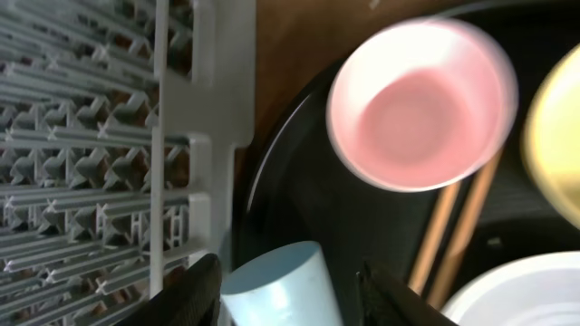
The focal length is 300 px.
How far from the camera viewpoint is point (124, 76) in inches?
11.73

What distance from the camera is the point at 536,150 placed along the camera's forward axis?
6.59 inches

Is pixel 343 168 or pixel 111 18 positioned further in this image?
pixel 111 18

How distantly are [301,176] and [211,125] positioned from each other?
3.19 inches

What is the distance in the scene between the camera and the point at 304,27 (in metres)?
0.244

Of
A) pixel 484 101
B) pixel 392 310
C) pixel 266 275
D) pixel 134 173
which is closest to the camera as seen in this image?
pixel 392 310

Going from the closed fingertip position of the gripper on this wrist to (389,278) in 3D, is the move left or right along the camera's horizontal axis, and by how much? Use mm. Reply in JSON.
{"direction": "right", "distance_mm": 26}

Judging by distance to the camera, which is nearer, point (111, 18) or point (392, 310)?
point (392, 310)

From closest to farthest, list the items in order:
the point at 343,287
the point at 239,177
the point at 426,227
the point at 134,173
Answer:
1. the point at 426,227
2. the point at 343,287
3. the point at 239,177
4. the point at 134,173

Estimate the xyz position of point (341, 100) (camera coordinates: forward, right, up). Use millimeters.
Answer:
(146, 27, 31)

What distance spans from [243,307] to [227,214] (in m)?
0.070

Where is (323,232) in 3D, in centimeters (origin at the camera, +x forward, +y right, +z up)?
(23.2, 2.8, -5.5)

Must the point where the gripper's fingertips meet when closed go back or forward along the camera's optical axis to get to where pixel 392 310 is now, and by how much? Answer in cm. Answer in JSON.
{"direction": "back", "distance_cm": 2.9}

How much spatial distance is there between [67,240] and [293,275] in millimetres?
286

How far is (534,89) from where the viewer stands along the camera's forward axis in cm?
18.3

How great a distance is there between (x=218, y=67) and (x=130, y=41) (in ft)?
0.482

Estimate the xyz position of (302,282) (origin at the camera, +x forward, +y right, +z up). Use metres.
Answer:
(0.176, 0.009, -0.072)

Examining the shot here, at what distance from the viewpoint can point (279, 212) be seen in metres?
0.245

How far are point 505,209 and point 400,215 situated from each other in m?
0.064

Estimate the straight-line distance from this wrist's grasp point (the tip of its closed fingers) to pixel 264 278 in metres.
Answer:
0.098

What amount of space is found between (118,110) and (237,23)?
0.501 feet

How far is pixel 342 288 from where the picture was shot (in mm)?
226

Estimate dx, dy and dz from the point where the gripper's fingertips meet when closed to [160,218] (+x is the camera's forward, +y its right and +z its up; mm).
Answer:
(73, -72, 3)

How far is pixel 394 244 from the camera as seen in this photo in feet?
0.697

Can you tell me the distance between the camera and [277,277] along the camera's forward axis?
17.7cm

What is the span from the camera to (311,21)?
9.54 inches

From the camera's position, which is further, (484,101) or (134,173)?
(134,173)
